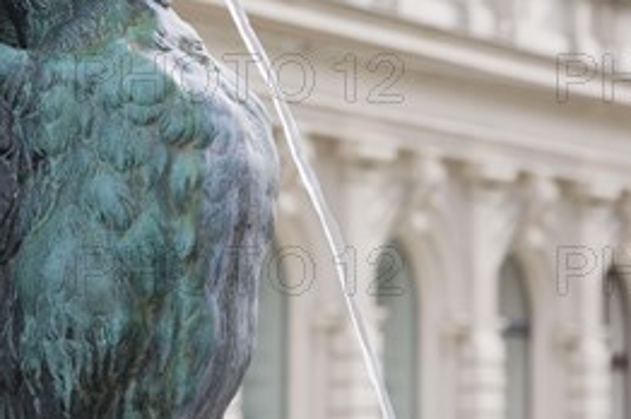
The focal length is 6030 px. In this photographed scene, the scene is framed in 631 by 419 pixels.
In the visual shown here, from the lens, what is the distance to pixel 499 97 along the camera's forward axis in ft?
165

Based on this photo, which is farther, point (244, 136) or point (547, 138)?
point (547, 138)

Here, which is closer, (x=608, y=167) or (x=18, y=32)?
(x=18, y=32)

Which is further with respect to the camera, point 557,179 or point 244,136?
point 557,179

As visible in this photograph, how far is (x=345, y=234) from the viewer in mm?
44845

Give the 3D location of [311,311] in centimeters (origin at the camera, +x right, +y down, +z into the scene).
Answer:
(-3, 75, 4412)

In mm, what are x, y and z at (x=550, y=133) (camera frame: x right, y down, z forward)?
(2029, -656, 52078)

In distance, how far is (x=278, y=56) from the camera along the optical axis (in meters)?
43.0

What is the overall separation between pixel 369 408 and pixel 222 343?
36.9m

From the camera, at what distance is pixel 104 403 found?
8341 millimetres

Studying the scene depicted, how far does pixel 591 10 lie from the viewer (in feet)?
175

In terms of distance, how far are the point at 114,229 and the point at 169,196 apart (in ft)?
0.29

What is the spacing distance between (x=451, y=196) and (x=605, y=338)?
5.18m

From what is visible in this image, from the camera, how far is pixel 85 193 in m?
8.34

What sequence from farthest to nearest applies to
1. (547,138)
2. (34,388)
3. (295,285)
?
1. (547,138)
2. (295,285)
3. (34,388)

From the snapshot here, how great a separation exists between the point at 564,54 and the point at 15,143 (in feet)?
143

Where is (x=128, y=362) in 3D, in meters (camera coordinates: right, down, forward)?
(-0.26, 0.21, 8.32)

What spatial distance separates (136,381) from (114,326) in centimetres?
9

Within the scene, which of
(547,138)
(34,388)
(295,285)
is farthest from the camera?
(547,138)

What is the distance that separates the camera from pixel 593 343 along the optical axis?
53.1 meters

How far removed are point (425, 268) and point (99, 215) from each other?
3995cm

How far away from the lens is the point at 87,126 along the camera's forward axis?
8.38m

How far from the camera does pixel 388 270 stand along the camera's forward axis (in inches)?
1872
